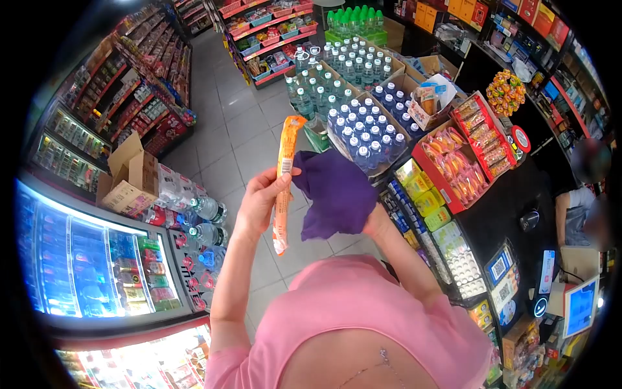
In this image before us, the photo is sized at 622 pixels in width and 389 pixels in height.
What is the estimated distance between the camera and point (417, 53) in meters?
1.474

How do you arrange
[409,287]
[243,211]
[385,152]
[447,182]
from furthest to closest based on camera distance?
1. [385,152]
2. [447,182]
3. [409,287]
4. [243,211]

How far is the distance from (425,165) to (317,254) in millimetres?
970

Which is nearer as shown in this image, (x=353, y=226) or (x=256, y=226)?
(x=256, y=226)

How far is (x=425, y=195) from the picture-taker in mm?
606

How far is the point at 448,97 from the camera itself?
0.589m

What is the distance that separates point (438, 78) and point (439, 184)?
45.7 cm

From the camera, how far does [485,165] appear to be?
0.456 metres

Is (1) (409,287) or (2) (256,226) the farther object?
(1) (409,287)

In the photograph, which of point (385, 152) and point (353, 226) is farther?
point (385, 152)

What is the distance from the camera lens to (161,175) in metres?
0.926

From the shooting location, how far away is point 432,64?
80.2 cm

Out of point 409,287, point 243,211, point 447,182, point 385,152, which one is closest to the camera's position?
point 243,211

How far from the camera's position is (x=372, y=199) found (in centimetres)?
30.7

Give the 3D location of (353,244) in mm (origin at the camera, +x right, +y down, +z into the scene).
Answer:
(238, 321, 1329)

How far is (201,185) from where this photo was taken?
5.056 ft

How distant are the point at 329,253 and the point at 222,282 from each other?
1047 mm

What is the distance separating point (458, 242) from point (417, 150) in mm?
337

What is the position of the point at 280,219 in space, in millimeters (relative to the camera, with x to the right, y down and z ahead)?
(-71, 39, 358)

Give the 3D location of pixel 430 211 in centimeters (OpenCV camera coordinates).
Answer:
(38.2, 4.5, 60.6)

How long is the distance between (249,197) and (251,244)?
0.079 meters

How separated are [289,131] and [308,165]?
0.093 m

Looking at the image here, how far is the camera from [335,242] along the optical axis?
1326 mm
